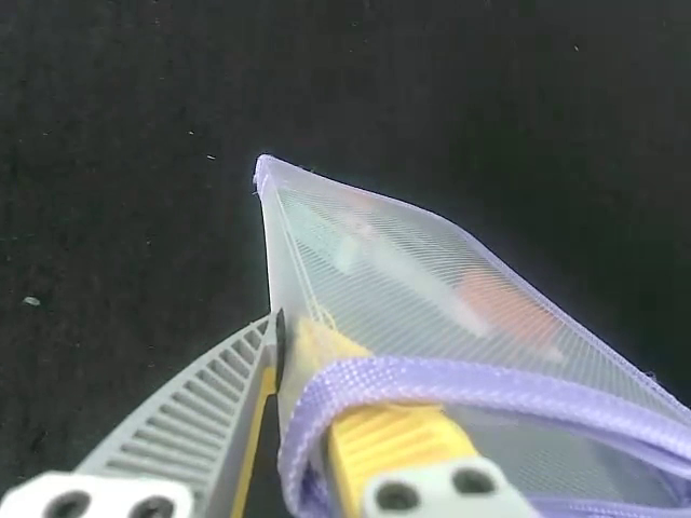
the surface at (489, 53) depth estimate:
0.314 metres
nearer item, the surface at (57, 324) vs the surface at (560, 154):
the surface at (57, 324)
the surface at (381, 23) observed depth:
0.302 metres
